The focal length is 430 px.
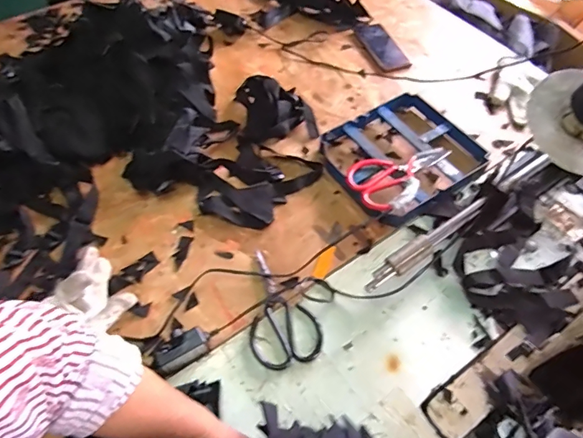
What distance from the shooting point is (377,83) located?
94.3 centimetres

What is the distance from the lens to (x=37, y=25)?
1090 mm

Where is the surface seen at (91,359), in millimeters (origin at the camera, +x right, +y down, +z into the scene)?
(-169, 119, 366)

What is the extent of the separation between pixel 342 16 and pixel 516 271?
0.733 metres

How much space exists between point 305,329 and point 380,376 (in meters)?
0.122

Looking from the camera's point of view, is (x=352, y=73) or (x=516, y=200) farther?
(x=352, y=73)

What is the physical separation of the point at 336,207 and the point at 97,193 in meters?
0.419

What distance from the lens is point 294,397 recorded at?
58.2 centimetres

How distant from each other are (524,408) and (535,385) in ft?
0.330

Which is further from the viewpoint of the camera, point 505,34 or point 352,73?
point 505,34

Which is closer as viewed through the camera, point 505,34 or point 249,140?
point 249,140

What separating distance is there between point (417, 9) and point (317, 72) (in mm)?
369

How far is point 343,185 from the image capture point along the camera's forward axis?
774 millimetres

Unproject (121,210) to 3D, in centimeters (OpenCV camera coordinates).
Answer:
(-29.5, -1.4, 75.3)

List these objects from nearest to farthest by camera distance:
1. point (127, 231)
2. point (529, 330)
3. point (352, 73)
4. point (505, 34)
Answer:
point (529, 330), point (127, 231), point (352, 73), point (505, 34)

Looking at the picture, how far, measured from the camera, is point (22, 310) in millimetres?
340

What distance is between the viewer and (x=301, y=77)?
0.963 m

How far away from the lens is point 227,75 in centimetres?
96.3

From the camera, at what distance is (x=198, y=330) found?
0.582 metres

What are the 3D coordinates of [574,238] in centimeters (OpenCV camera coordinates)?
(47.3, 3.3, 72.3)

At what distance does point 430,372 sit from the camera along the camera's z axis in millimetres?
604

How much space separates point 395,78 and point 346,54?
14.1 cm

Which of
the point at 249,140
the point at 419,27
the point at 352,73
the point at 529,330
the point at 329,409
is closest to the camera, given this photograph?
the point at 329,409
